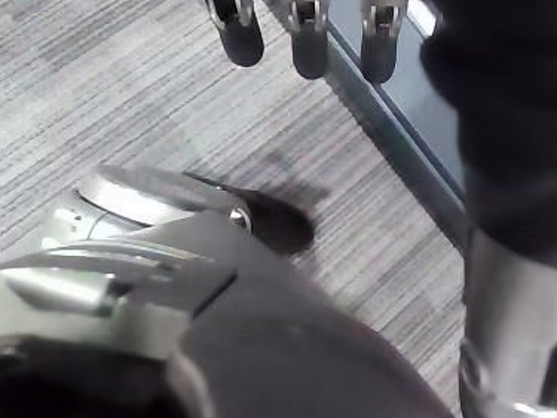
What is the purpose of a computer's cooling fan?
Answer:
A cooling fan moves air across or away from warm components to prevent them from overheating.
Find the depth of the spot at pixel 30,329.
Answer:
12.6 centimetres.
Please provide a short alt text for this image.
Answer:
A downward view of dark and silver robotic parts above a streaked flooring surface.
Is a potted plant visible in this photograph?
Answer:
No, there is none.
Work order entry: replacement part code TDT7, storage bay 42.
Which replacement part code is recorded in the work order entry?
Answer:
TDT7
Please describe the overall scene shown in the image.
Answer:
The camera looks down past black and silver mechanical parts toward a floor with a light and dark grey streaked pattern. Several dark, rounded fingertips extend into view from the top edge. A dark, straight-edged structure runs diagonally along the right side.
